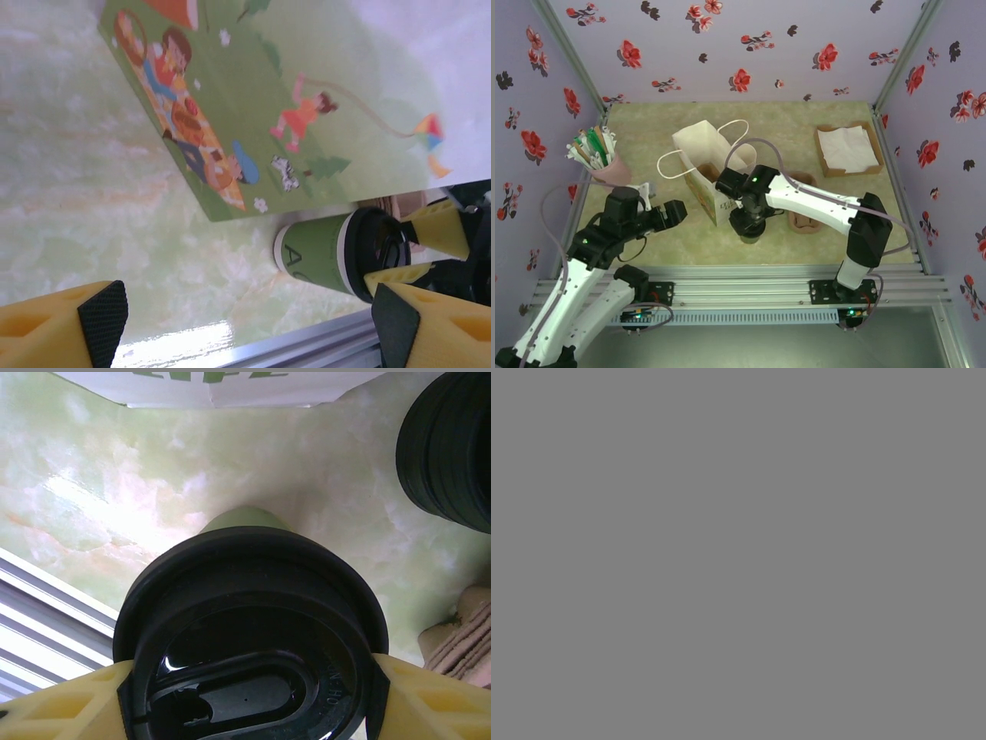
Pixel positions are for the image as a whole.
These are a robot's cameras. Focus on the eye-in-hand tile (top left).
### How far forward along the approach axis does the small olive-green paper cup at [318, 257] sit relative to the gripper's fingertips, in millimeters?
Approximately 143 millimeters

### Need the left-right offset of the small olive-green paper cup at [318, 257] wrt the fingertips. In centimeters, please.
Right 6.4 centimeters

